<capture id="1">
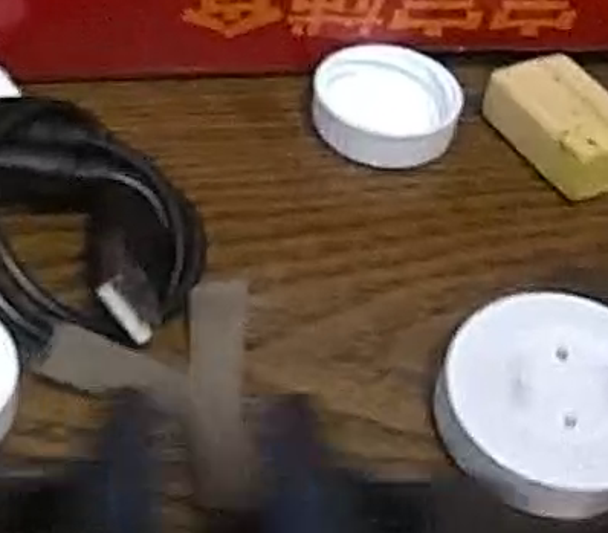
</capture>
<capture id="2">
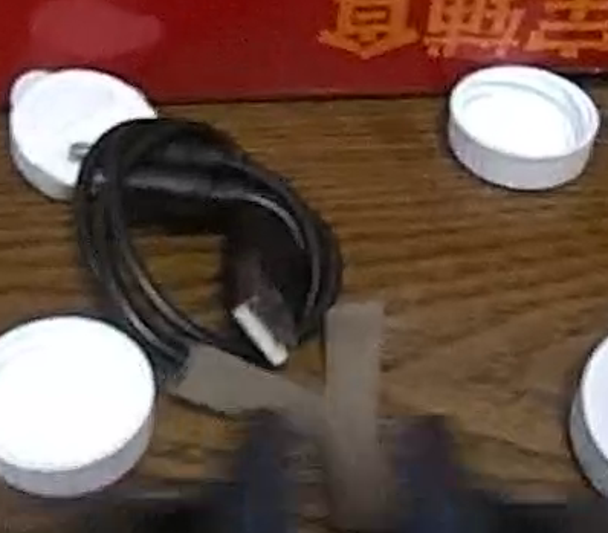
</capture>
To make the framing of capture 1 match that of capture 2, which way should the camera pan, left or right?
Left
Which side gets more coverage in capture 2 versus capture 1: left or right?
Left
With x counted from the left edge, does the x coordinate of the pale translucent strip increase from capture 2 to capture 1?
No
